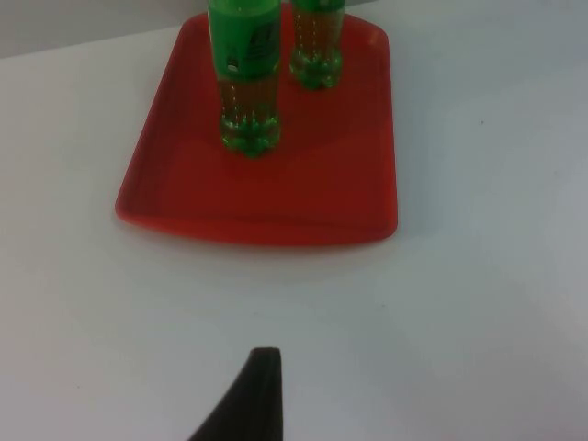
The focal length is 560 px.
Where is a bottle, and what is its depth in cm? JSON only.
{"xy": [243, 25], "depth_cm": 45.1}
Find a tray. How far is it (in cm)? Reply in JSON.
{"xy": [323, 190], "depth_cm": 54.1}
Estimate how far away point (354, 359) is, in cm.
43.0
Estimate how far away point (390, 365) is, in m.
0.428
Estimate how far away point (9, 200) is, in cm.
52.4
